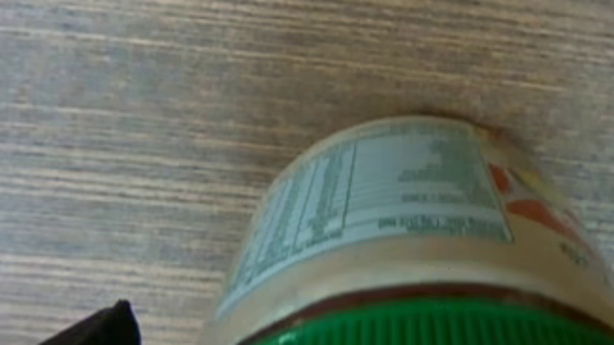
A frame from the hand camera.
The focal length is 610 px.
Give the depth of pixel <588, 149> relative to the camera. I need it in cm. A rough figure will do.
=> 11 centimeters
Distance of pixel <434, 115> from camera < 20 centimeters? Yes or no?
=> yes
which of pixel <81, 151> and pixel <466, 200> does the camera see from farther away
=> pixel <81, 151>
Give the 3D distance separating pixel <106, 232> and pixel <466, 200>. I need it in cm. A rough figure will do.
=> 8 centimeters
does the camera sit more than 3 centimeters from pixel <368, 247>
Yes or no?
=> yes
Depth of pixel <170, 317> from the viewer? I need it in cm. A rough figure will do.
=> 14 centimeters
